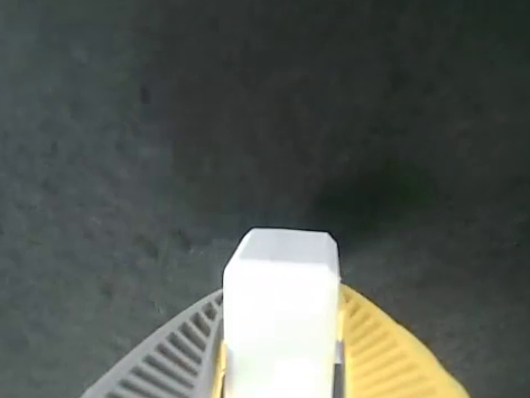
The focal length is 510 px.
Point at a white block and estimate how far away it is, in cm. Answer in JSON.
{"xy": [279, 343], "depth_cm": 10.7}
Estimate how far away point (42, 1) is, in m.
0.12
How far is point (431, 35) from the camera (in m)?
0.12
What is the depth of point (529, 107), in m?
0.12
